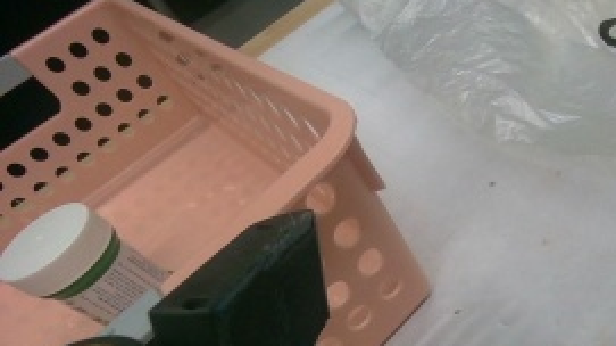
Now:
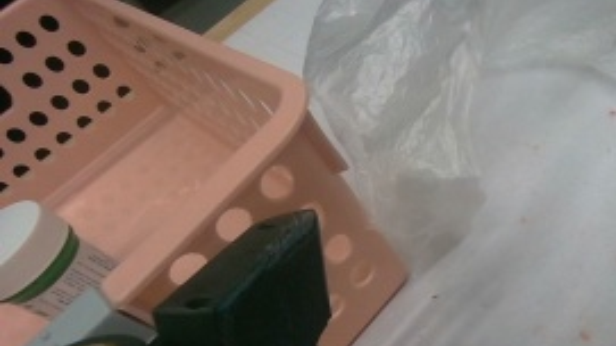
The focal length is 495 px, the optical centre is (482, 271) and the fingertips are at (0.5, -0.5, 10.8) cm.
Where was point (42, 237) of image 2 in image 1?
[89, 237]
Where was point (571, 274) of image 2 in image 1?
[589, 296]
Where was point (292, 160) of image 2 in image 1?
[336, 179]
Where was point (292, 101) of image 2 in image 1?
[340, 125]
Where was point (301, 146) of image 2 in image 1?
[345, 167]
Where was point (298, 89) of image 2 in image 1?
[346, 115]
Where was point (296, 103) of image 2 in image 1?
[344, 128]
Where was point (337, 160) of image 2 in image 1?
[376, 180]
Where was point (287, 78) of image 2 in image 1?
[334, 103]
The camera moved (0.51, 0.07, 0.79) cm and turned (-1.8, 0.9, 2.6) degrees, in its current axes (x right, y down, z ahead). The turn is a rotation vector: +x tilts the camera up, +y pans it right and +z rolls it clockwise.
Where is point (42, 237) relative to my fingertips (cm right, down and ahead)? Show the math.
In image 1: (89, 237)
Lens distortion: small
With the camera's turn undone = (89, 237) rotated by (1.8, -0.9, -2.6) degrees = (74, 239)
Parallax in x = 74 - 42 = 32 px
Pixels from centre = 74 - 482 = -408 px
Depth = (focal length · move right - pixels from centre · move ahead) / parallax = (495 · 0.51 - (-408) · 0.79) / 32 = (252.45 - (-322.32)) / 32 = 574.77 / 32 = 18.0 cm
Right of the camera ≈ -16.2 cm
Down from the camera ≈ -1.3 cm
From the fingertips = (right, down, depth) - fingertips = (-16.2, -1.3, 18.0) - (0.5, -0.5, 10.8) = (-16.7, -0.8, 7.2) cm
Would closing now pinch that exact spot? no
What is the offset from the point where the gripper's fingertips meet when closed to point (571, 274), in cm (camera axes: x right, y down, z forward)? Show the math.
In image 1: (589, 296)
Lens distortion: small
With the camera's turn undone = (589, 296) rotated by (1.8, -0.9, -2.6) degrees = (581, 276)
Parallax in x = 581 - 571 = 10 px
Pixels from centre = 581 - 482 = 99 px
Depth = (focal length · move right - pixels from centre · move ahead) / parallax = (495 · 0.51 - 99 · 0.79) / 10 = (252.45 - 78.21) / 10 = 174.24 / 10 = 17.4 cm
Right of the camera = (x - centre x) · depth / focal length = (571 - 482) · 17.4 / 495 = 3.1 cm
Down from the camera = (y - centre y) · depth / focal length = (274 - 271) · 17.4 / 495 = 0.1 cm
From the fingertips = (right, down, depth) - fingertips = (3.1, 0.1, 17.4) - (0.5, -0.5, 10.8) = (2.6, 0.6, 6.6) cm
Would closing now pinch that exact spot? no
